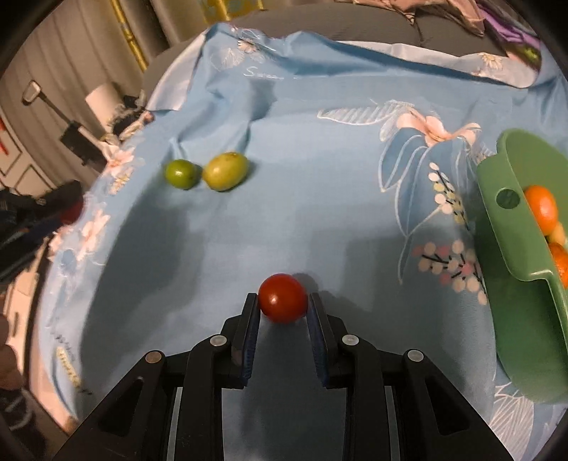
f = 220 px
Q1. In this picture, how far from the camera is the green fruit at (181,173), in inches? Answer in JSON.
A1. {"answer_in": 8.4}

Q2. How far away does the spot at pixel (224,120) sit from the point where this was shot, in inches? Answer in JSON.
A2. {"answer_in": 9.5}

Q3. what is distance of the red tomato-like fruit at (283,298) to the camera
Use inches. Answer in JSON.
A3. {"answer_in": 4.4}

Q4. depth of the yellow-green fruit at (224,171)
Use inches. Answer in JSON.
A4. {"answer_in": 7.4}

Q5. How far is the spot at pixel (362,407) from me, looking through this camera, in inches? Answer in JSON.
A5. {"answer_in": 1.8}

